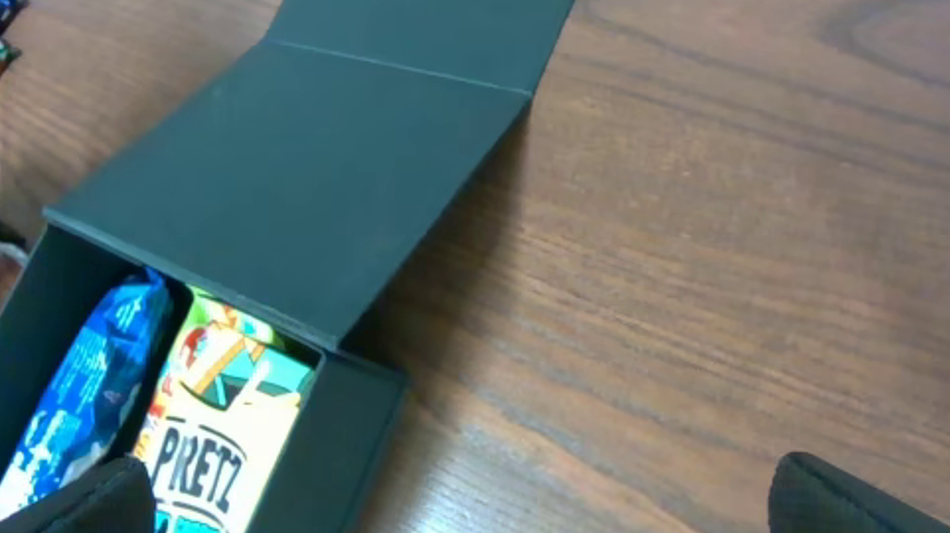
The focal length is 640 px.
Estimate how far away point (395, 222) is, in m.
0.299
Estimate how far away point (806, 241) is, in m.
0.285
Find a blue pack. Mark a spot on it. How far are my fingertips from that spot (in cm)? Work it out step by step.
Where the fingertips would meet: at (451, 506), depth ≈ 9.5 cm
Blue pack: at (91, 391), depth ≈ 34.6 cm
Forward = object depth - fingertip depth = 34.6 - 9.5 = 25.1 cm
Right of the fingertips ≈ -19.6 cm
Down from the fingertips ≈ 3.1 cm
Distance = √(forward² + right² + down²) = √(25.1² + (-19.6)² + 3.1²) = 32.0 cm
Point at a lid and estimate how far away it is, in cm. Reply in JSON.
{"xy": [275, 196], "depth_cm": 32.1}
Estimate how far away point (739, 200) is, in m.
0.300
